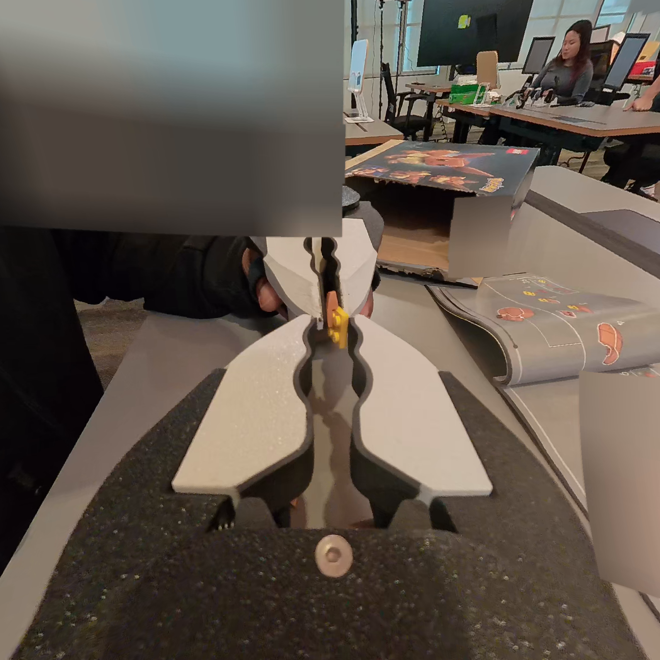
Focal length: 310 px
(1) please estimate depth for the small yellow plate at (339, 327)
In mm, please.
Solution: 142
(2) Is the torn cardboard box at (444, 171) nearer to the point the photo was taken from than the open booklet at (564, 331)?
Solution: no
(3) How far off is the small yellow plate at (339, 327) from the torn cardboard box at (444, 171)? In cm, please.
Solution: 40.0
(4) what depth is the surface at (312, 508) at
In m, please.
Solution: 0.180
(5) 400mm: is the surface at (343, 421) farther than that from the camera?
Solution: no
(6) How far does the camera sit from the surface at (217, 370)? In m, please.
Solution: 0.094
